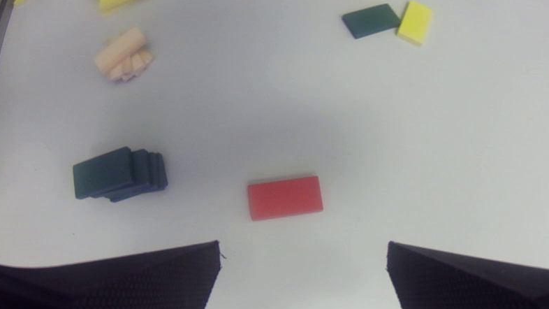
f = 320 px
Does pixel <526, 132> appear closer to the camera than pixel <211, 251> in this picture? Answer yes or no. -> No
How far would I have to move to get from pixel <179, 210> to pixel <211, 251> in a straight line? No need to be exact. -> It's about 0.09 m.
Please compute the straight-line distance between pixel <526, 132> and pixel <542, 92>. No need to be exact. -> That's roughly 0.05 m.
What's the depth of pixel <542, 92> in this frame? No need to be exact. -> I'd say 0.21 m.
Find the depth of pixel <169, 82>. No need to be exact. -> I'd say 0.21 m.
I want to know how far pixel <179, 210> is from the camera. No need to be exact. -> I'd estimate 0.19 m.
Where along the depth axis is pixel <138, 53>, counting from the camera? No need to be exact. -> Estimated at 0.21 m.
